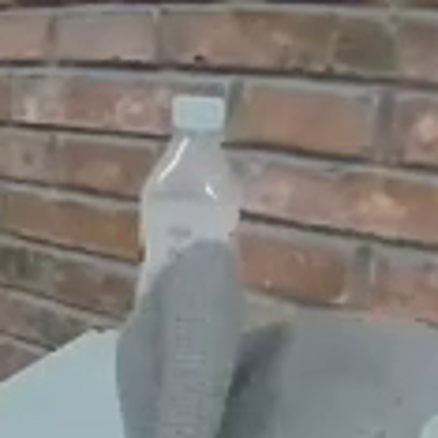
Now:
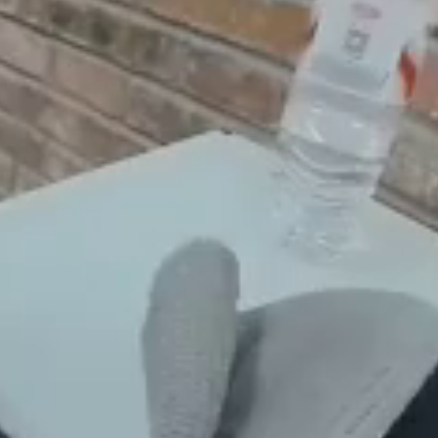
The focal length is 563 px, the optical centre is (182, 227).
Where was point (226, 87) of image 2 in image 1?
[92, 290]
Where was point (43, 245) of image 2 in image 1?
out of view
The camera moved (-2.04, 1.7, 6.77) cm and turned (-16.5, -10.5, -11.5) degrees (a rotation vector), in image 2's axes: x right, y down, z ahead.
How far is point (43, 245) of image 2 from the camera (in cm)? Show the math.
Same point in image 1: out of view, so can't triangulate
Depth by eye ≈ 30.5 cm
